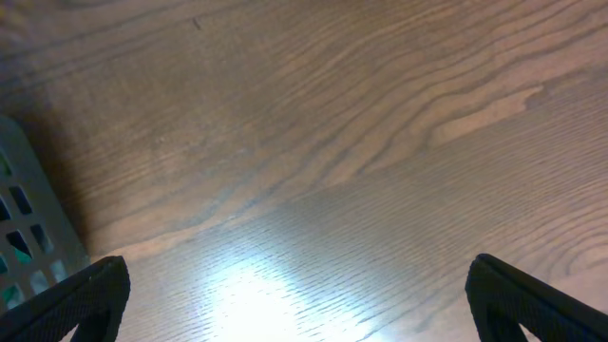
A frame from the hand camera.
- the spot at pixel (x=435, y=70) range from camera (inches): 12
- dist the spot at pixel (x=381, y=70) to the spot at pixel (x=75, y=37) (inches): 12
- the spot at pixel (x=381, y=70) observed depth (inches): 12
- sensor-to-spot at pixel (x=75, y=37) distance (inches): 11
- sensor-to-spot at pixel (x=17, y=84) distance (inches): 12
- depth of the spot at pixel (x=399, y=274) (inches): 12
